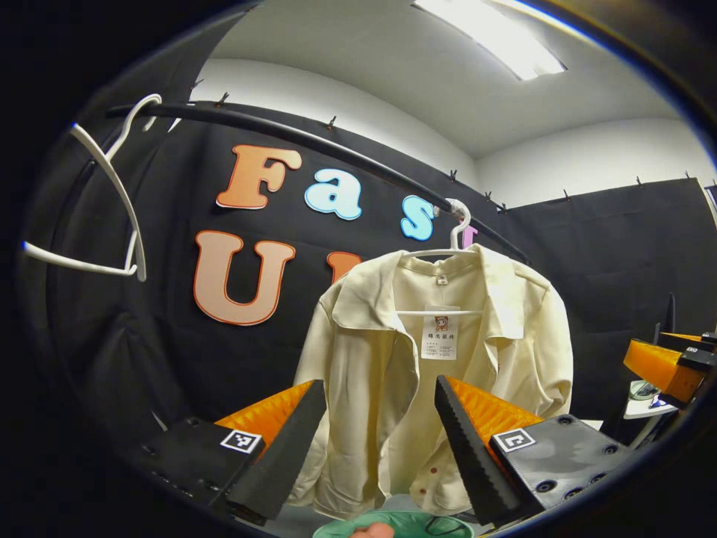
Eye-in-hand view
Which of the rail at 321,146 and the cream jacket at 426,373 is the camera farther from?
The cream jacket.
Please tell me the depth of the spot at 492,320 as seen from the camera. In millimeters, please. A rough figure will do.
249 mm.
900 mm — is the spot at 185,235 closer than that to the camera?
Yes.
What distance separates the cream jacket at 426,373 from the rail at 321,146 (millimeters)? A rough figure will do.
358 mm.
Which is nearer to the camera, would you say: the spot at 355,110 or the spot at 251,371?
The spot at 251,371.
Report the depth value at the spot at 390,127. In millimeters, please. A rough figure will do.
1480 mm.
